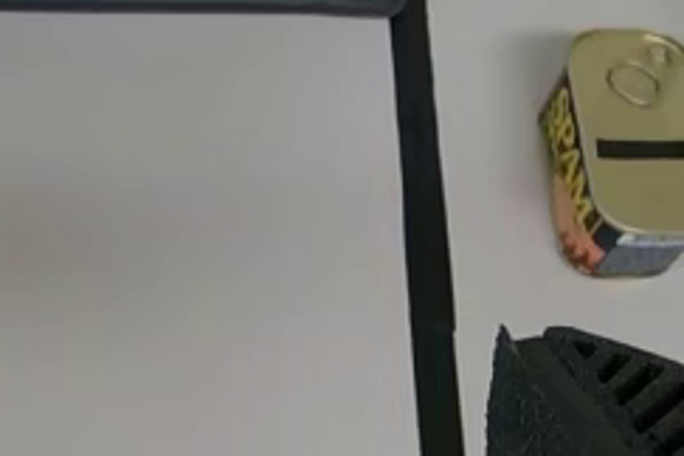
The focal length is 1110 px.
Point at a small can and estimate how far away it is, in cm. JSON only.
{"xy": [634, 167], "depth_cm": 45.8}
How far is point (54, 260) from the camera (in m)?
0.482
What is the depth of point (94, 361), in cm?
46.2
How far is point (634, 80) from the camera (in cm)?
47.7
